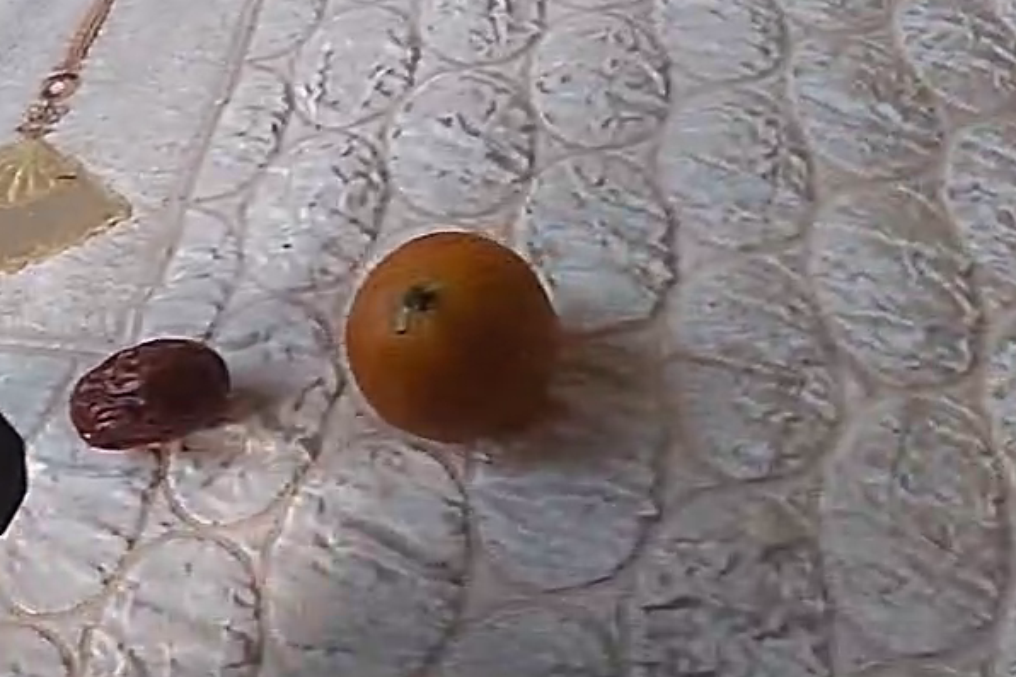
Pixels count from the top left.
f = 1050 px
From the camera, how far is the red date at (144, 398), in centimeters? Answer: About 17.3 centimeters.
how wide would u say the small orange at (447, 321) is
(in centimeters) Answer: 3.2 centimeters, roughly.
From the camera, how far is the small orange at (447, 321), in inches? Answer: I'd estimate 5.9 inches.
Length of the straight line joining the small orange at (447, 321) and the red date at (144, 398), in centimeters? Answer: I get 5.5 centimeters.
